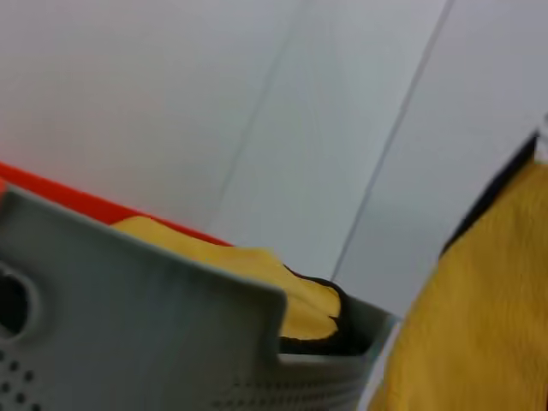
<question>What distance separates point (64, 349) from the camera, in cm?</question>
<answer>Somewhere near 24.9cm.</answer>
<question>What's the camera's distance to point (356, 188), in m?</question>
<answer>0.874m from the camera.</answer>
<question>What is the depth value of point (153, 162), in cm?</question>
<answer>I'd estimate 53.0cm.</answer>
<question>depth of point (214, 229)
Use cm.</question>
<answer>It's about 63.4cm away.</answer>
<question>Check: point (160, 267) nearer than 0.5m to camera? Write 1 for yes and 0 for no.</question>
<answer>1</answer>
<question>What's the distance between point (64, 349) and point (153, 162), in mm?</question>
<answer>About 305mm apart.</answer>
